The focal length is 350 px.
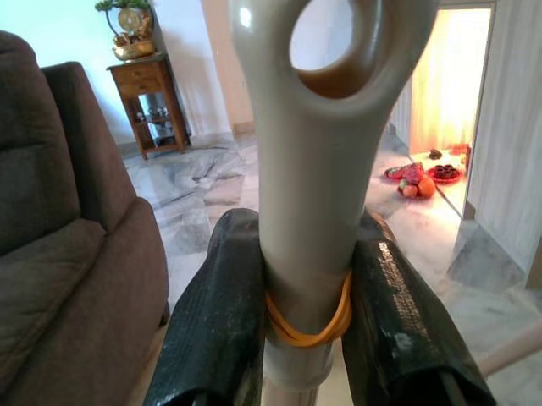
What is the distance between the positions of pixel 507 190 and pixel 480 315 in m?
0.408

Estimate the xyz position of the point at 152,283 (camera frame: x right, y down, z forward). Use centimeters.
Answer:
(-33.9, 22.8, 96.2)

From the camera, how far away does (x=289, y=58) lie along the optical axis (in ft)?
0.253

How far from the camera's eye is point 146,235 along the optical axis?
0.956m

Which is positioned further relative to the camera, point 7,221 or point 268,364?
point 7,221

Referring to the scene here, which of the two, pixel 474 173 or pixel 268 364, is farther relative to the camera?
pixel 474 173

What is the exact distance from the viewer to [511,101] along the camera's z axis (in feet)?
3.374

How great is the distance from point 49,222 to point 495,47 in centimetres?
136.0

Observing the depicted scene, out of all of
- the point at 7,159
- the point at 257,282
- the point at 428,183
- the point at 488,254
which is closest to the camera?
the point at 257,282

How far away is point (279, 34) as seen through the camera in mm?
74

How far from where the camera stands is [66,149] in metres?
0.804

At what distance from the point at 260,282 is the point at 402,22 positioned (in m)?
0.065

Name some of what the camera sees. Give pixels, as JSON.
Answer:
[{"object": "broom handle", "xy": [310, 168]}]

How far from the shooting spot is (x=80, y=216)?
82.1 cm

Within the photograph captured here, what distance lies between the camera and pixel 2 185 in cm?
77.8

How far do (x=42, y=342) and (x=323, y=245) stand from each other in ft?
2.240

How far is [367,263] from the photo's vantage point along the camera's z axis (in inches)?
2.73

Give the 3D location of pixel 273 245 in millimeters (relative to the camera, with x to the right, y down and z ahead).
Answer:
(0, 9, 68)
